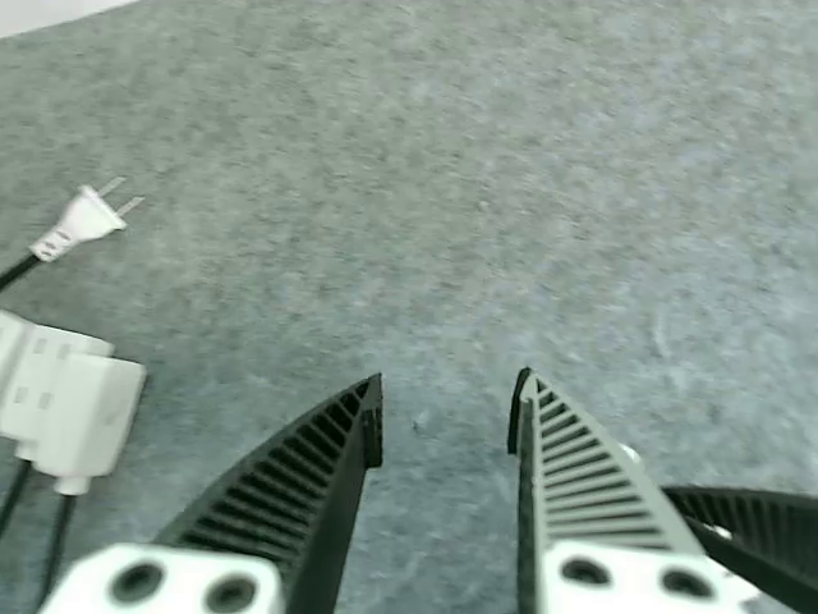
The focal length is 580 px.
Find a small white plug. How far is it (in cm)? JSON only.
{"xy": [90, 218], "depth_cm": 27.0}
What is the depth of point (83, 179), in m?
0.293
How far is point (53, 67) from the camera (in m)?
0.314
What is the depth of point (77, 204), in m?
0.267
